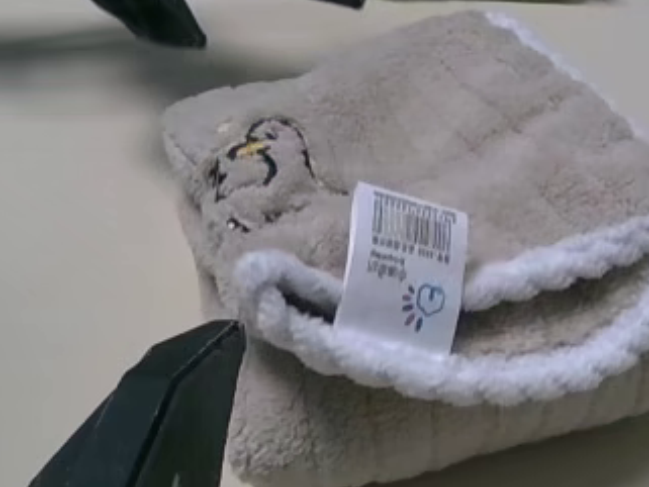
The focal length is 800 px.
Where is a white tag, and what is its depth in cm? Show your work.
Position in the image: (403, 259)
Edge pixels: (393, 339), (414, 199)
Size in the image = √((414 - 393)² + (339 - 199)²) = 142 px
True size ≈ 2.9 cm
Distance = focal length · true size / size in the image = 800 · 2.9 / 142 = 16.3 cm
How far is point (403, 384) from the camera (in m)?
0.15
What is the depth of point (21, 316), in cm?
21.6
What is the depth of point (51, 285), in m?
0.23
